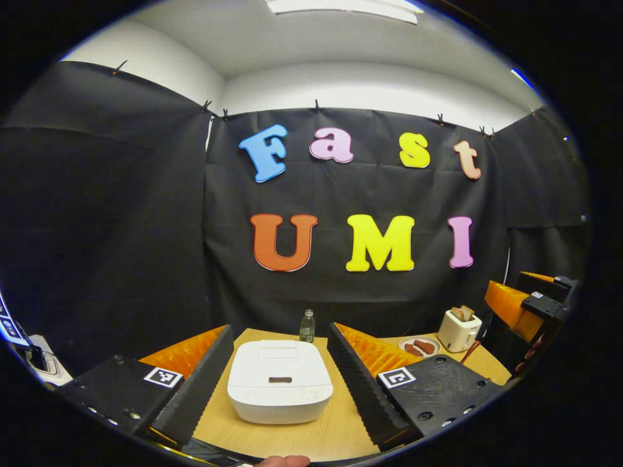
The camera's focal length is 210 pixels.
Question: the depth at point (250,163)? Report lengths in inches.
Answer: 37.2 in

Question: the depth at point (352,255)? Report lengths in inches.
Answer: 35.2 in

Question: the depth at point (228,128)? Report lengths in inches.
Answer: 37.2 in

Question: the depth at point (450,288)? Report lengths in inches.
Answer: 33.1 in

